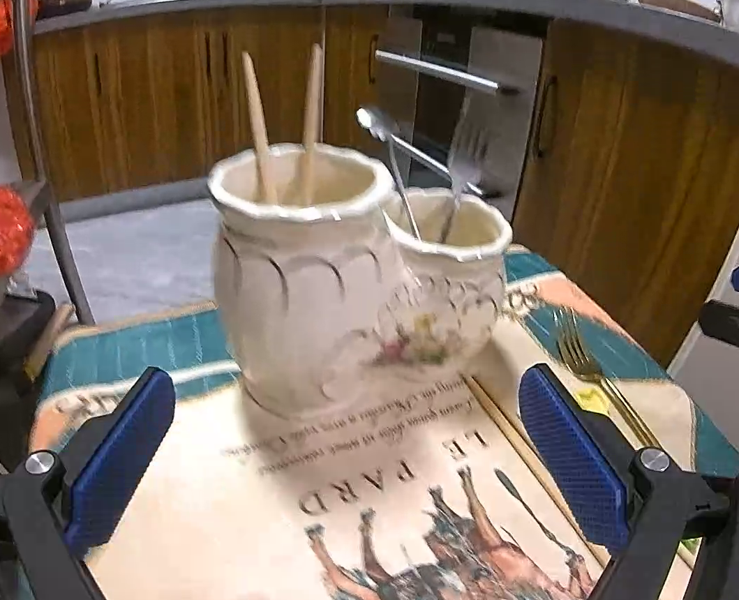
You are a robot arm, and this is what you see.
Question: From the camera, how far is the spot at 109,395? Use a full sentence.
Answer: Seen from the camera, the spot at 109,395 lies at a depth of 227 millimetres.

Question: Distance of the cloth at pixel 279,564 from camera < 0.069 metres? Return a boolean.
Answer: false

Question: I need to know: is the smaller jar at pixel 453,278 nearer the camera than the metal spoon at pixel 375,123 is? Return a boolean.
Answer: true

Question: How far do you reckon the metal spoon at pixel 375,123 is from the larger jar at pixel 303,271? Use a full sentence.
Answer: A straight line from the metal spoon at pixel 375,123 to the larger jar at pixel 303,271 would be 133 millimetres long.

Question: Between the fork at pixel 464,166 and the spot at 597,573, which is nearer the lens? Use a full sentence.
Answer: Of the spot at 597,573 and the fork at pixel 464,166, the lower depth value goes to the spot at 597,573.

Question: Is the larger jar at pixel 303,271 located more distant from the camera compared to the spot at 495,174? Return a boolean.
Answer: false

